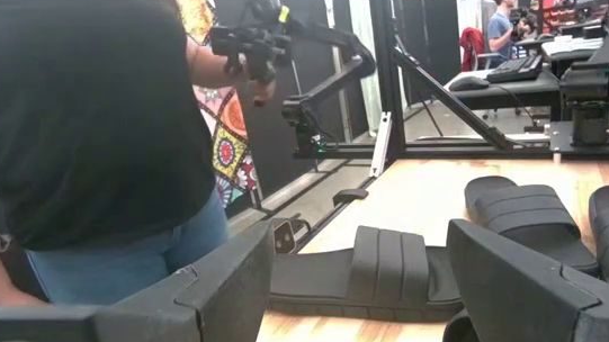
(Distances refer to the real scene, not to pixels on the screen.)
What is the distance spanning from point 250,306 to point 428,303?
0.989 ft

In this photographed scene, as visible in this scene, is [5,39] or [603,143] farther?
[603,143]

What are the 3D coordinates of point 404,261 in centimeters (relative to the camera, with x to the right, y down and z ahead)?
(10.2, 9.2, 36.4)

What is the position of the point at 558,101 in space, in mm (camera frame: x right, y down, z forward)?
(721, -196, 982)

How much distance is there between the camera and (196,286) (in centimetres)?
6.6

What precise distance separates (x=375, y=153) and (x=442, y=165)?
137 millimetres

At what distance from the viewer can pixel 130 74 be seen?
1.636ft

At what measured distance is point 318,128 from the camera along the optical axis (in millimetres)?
960

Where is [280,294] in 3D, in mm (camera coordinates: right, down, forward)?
(-24, 130, 389)

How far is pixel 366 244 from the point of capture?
0.39 m

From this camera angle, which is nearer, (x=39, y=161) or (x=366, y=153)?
(x=39, y=161)

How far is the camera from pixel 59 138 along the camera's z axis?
47.1 centimetres

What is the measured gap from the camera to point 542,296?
64mm

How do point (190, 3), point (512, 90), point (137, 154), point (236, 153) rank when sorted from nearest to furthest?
point (137, 154), point (512, 90), point (190, 3), point (236, 153)

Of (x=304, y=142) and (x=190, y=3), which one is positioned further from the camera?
(x=190, y=3)

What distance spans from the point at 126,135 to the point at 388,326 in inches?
16.20

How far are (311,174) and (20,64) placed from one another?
3.06 metres

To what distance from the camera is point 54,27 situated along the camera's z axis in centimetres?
44.8

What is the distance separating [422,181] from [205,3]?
2.30m

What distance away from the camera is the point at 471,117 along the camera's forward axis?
0.70 metres

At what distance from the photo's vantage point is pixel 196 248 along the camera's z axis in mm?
634

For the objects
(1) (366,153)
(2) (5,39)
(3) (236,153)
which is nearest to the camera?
(2) (5,39)

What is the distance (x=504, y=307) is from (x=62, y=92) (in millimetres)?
527
